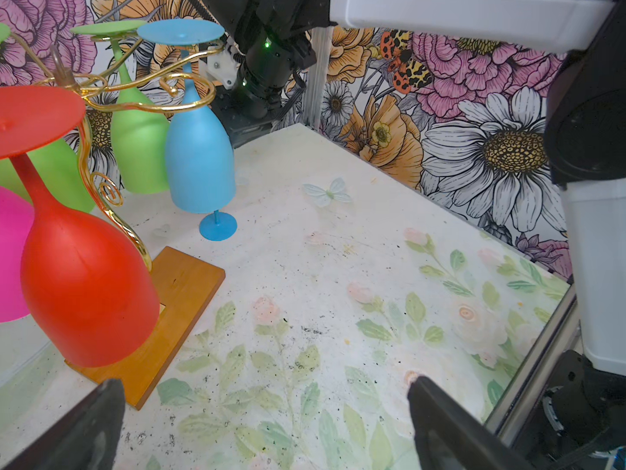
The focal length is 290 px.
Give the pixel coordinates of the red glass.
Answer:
[85,289]

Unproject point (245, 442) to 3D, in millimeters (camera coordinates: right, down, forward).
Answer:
(-82, 227, 340)

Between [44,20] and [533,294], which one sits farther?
[533,294]

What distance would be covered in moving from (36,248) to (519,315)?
620 millimetres

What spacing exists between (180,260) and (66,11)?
414 mm

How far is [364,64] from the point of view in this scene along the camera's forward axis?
29.93 inches

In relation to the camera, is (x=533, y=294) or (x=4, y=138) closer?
(x=4, y=138)

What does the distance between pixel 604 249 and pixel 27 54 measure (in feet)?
2.461

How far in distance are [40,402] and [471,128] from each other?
84.2cm

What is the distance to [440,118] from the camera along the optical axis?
693 millimetres

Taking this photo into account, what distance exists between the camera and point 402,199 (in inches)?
27.38

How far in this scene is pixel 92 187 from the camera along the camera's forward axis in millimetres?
265

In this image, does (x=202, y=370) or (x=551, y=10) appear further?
(x=202, y=370)

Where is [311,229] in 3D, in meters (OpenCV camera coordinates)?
(-0.008, -0.011, 0.591)

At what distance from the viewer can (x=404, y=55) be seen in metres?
0.687

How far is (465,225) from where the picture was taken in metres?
0.659

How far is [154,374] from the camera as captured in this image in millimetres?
349

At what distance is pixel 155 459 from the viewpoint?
0.312 meters
